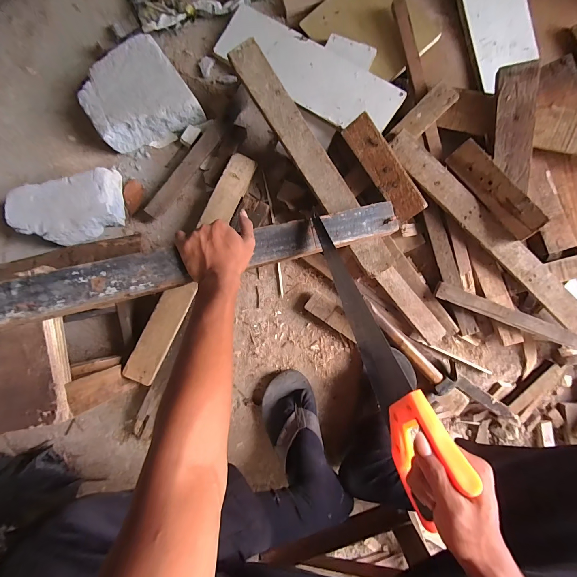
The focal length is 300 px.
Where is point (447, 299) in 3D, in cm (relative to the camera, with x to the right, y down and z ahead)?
(31.2, 2.2, 58.7)

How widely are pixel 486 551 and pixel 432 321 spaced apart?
38.1 cm

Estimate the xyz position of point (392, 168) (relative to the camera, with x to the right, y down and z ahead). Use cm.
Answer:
(19.3, -22.4, 56.1)

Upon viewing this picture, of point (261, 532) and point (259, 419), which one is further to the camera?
point (259, 419)

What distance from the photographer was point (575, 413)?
642mm

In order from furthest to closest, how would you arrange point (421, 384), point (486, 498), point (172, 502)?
point (421, 384) > point (486, 498) > point (172, 502)

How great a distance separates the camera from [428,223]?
60.5 centimetres

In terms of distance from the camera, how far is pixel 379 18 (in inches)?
24.18

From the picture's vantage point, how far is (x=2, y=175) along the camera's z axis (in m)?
0.683

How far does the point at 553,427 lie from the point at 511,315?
29.1 cm

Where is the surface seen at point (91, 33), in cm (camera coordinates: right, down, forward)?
(-45.4, -58.7, 69.2)

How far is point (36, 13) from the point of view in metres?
0.697

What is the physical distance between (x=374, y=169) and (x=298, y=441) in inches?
20.78

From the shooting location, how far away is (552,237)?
0.591 m

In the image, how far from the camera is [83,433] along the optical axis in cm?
65.1

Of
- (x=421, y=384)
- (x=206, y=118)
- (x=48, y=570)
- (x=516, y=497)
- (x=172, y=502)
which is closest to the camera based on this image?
(x=172, y=502)

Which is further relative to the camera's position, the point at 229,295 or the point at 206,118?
the point at 206,118

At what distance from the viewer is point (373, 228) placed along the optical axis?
1.760 feet

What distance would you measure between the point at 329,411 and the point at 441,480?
366 mm

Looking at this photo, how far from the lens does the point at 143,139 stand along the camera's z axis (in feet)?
2.143

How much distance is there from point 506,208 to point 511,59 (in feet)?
1.111

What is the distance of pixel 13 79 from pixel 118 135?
0.326 metres
